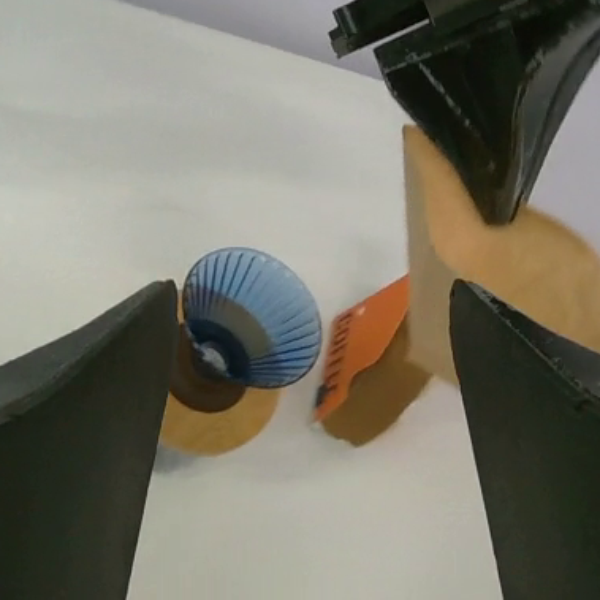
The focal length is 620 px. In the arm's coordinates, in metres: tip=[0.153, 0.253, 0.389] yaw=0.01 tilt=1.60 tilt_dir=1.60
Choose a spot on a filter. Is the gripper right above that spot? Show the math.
Filter: pixel (250, 314)
Spot straight below the gripper: (13, 581)
Error right in the image ≈ 0.080 m
Error up in the image ≈ 0.142 m
Image right, in the arm's axes = (cos(yaw), sin(yaw)) = (cos(0.01), sin(0.01)) = (1.000, 0.010)
Image up, in the arm's axes = (-sin(yaw), cos(yaw)) = (-0.010, 1.000)
Move = error right × image right + error up × image up = 0.080 × (1.000, 0.010) + 0.142 × (-0.010, 1.000) = (0.079, 0.143) m
Goal = tip + move = (0.153, 0.253) + (0.079, 0.143) = (0.232, 0.396) m
Length of the move = √(0.079² + 0.143²) = 0.163 m
Lined up (within 0.02 m)? 0.163 ≥ 0.02, so no
